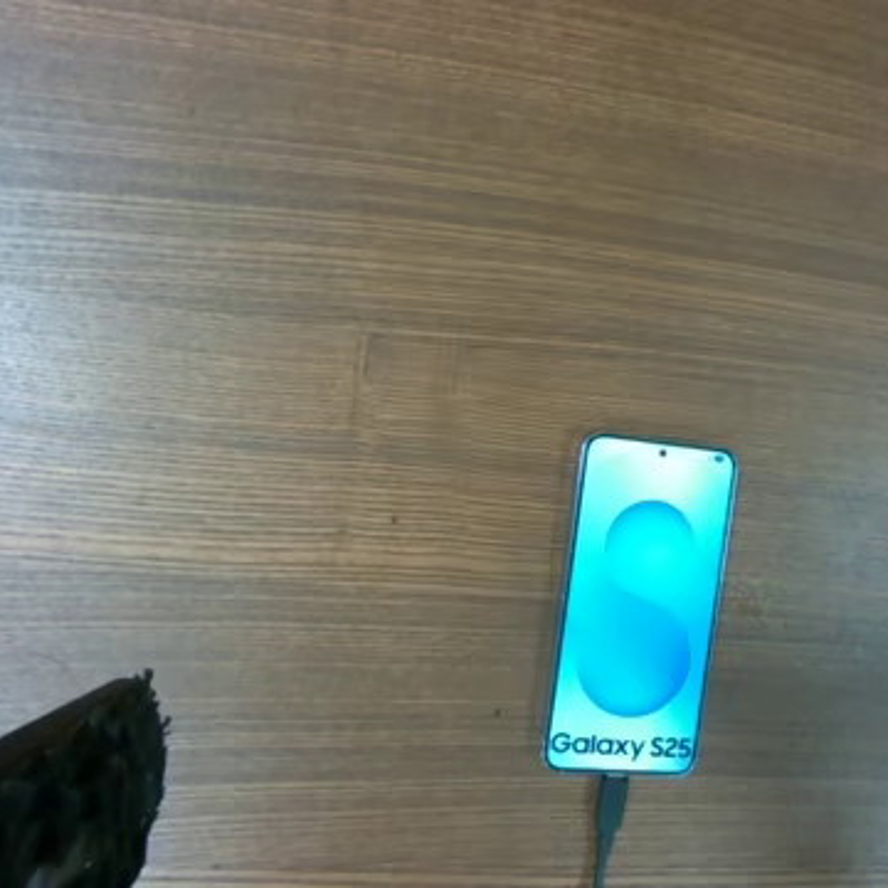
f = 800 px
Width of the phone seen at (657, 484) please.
68 millimetres, roughly.
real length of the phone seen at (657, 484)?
Maybe 143 millimetres.
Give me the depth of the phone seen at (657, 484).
Estimated at 344 millimetres.
